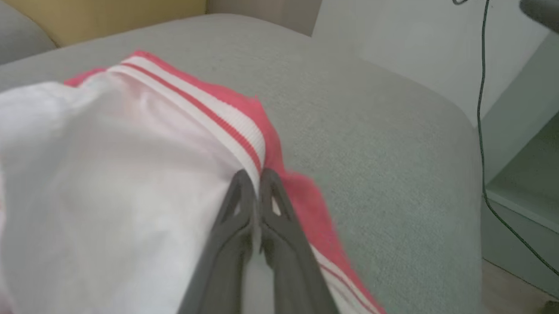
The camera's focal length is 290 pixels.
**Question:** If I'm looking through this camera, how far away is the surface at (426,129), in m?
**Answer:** 0.393m

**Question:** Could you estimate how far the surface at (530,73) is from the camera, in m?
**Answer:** 0.735m

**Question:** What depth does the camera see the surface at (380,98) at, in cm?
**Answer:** 43.0cm

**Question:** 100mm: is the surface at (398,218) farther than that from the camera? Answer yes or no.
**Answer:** Yes

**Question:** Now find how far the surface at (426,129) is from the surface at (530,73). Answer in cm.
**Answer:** 56.6cm

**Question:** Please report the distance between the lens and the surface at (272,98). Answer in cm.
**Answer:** 34.2cm

